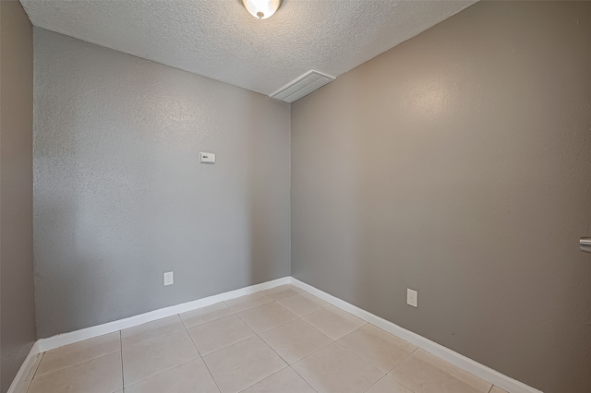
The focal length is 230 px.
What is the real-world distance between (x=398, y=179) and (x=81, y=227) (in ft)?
7.93

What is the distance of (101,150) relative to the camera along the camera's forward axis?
176 cm

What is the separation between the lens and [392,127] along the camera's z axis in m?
1.78

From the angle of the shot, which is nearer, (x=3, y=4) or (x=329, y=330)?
(x=3, y=4)

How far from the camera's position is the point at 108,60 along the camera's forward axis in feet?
5.85

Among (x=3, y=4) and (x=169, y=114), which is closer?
(x=3, y=4)

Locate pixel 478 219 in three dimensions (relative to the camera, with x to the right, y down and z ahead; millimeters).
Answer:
(1099, 136, 1357)

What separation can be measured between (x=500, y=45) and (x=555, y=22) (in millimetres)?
202

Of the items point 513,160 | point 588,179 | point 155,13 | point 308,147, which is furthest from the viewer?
point 308,147

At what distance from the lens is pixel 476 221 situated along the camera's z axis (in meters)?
1.37

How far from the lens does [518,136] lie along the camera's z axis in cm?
122

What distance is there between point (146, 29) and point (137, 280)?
6.33 feet

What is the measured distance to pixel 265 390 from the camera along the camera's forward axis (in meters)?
1.25

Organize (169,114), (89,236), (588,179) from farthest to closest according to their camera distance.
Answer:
(169,114) → (89,236) → (588,179)

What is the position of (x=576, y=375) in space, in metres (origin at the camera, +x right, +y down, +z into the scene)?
(1.33, 0.85, 1.07)

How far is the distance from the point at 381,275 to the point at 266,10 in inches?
80.2

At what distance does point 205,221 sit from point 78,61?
61.0 inches

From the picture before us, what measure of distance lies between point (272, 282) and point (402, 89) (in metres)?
2.34

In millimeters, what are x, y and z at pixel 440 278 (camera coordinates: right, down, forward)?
(976, 549, 1521)

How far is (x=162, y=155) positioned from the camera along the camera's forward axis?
2016 mm

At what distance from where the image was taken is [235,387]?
1269 mm

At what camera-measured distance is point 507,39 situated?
1.25 meters
